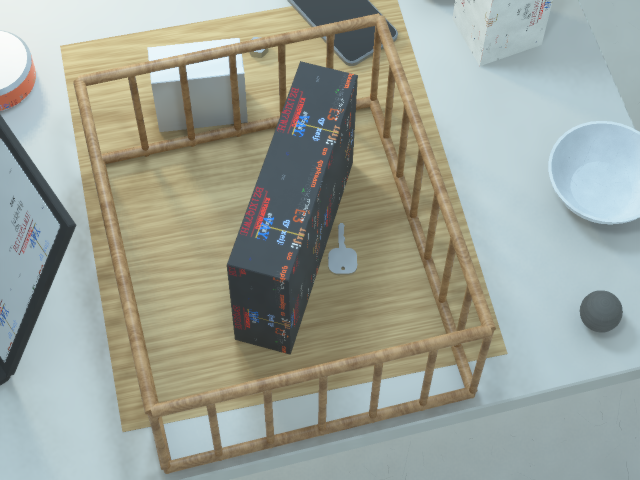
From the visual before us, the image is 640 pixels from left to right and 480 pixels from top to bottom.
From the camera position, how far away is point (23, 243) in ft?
3.863

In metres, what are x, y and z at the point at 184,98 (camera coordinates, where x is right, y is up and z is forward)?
(-0.131, 0.136, 1.312)

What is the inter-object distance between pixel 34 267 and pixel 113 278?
0.498 ft

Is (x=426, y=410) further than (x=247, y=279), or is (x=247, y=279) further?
(x=426, y=410)

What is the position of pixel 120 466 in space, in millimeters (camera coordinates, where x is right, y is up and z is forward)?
(-180, -204, 1227)

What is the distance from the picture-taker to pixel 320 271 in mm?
1322

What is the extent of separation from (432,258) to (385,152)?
12.9 cm

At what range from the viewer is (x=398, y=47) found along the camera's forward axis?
145.0 centimetres

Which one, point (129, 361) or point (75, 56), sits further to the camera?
point (75, 56)

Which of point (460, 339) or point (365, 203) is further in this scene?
point (365, 203)

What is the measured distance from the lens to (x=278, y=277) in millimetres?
1145

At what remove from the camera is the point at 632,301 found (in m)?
1.310

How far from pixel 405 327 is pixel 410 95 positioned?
221 millimetres

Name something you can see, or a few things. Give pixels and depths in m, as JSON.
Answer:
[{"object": "ball", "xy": [601, 311], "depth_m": 1.263}, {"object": "key", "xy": [342, 257], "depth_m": 1.325}]

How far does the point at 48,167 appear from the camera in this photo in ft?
4.513

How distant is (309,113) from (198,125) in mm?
207

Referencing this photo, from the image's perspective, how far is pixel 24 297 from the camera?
119.7 cm

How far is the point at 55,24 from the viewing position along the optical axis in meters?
1.461
